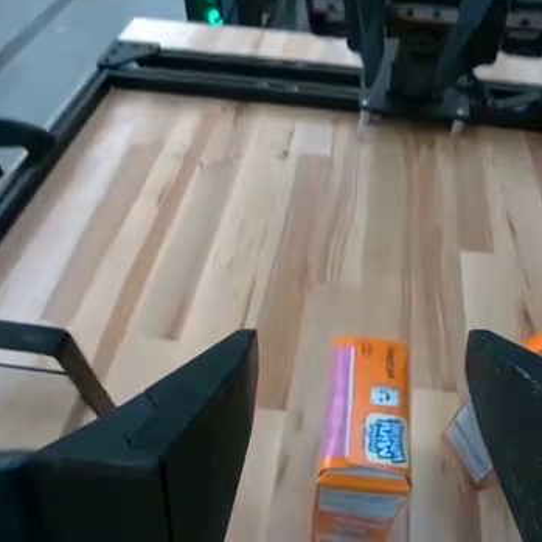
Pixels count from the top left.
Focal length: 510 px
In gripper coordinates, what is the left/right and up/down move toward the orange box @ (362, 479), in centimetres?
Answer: 0.6 centimetres right and 9.9 centimetres down.
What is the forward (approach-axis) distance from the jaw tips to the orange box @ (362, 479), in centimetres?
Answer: Approx. 6.9 centimetres.
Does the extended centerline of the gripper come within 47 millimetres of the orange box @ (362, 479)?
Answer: no
